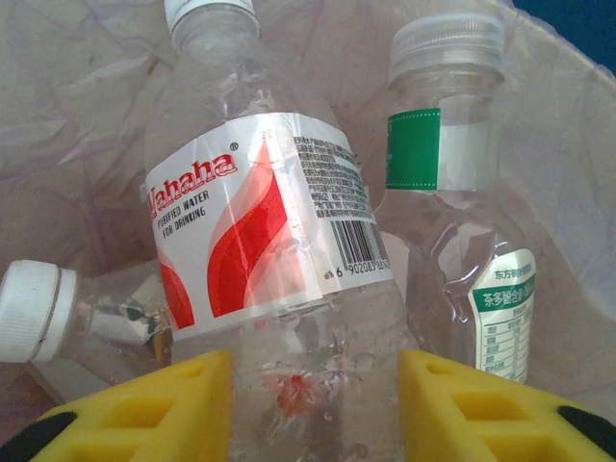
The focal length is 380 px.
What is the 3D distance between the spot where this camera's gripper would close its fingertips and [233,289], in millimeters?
29

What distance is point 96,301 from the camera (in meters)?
0.17

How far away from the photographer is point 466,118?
0.13m

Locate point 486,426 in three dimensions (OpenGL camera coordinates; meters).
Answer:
(0.028, -0.031, -0.058)

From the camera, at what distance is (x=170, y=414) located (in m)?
0.06

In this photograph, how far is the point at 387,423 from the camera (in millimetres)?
97

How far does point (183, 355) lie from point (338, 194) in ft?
0.20

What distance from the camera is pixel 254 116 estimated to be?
0.351ft

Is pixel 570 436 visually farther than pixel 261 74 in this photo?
No

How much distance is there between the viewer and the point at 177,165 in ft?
0.35

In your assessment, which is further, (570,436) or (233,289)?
(233,289)

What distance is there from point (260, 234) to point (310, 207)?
0.02 m

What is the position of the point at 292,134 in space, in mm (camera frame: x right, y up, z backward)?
(-5, 28, -109)

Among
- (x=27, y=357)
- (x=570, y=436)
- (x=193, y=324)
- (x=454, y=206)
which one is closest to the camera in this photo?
(x=570, y=436)

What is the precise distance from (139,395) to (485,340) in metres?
0.10

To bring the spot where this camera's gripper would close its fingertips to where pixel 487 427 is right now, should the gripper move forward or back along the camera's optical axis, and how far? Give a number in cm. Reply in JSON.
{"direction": "back", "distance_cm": 3.5}

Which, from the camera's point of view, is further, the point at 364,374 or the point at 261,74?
the point at 261,74

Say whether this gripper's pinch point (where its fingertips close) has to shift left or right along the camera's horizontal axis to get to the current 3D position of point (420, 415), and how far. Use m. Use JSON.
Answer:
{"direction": "right", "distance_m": 0.021}

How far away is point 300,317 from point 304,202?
3.0 centimetres

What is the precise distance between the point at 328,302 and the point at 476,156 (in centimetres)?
7.3

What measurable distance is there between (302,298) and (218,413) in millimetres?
32

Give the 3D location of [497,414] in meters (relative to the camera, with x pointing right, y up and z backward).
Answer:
(0.035, -0.034, -0.070)

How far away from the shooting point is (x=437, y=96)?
125mm

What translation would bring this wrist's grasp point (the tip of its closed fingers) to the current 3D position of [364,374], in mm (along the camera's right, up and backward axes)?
(13, -2, -3)

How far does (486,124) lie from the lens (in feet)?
0.42

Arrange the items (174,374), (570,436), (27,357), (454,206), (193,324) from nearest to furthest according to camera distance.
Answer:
(570,436) → (174,374) → (193,324) → (454,206) → (27,357)

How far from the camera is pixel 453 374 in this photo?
76 millimetres
